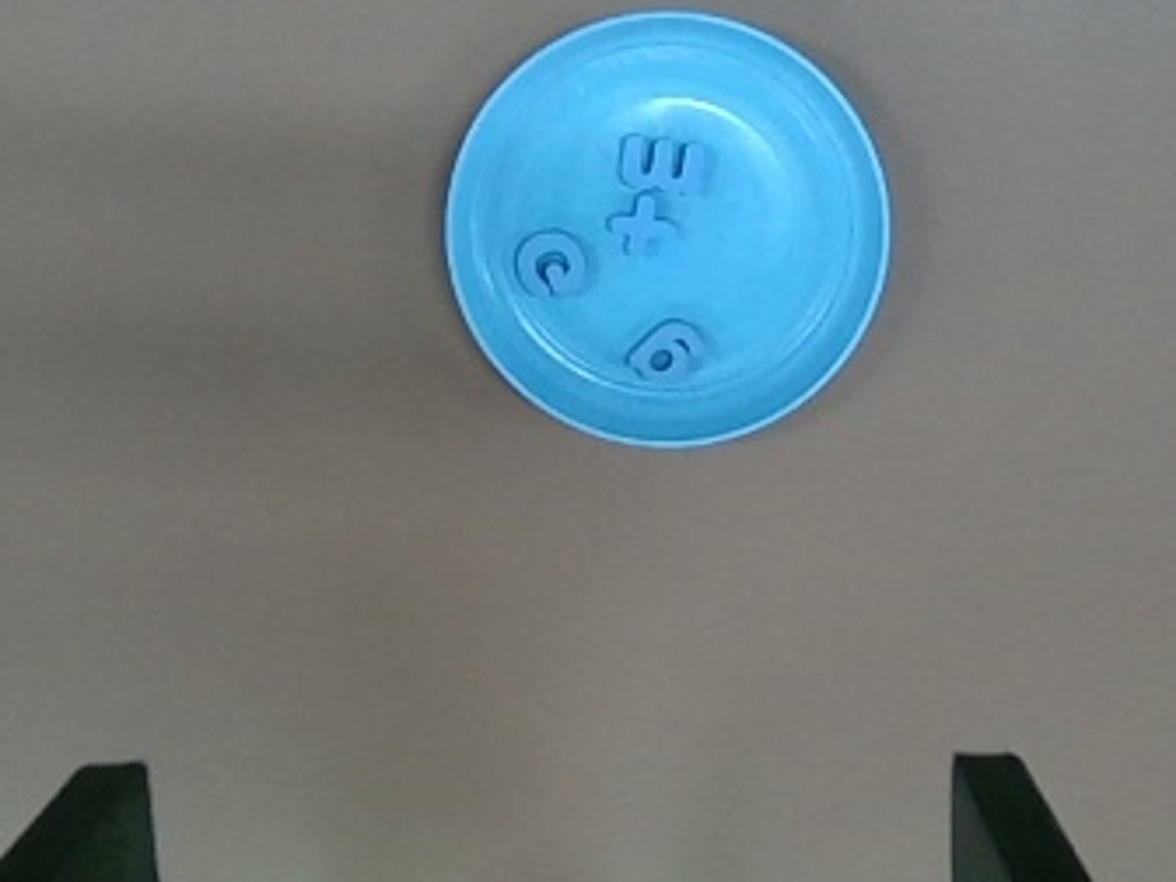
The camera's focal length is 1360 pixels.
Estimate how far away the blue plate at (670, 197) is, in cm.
60.4
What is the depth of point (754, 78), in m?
0.59
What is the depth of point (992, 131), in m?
0.61
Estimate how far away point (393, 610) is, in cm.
67.6
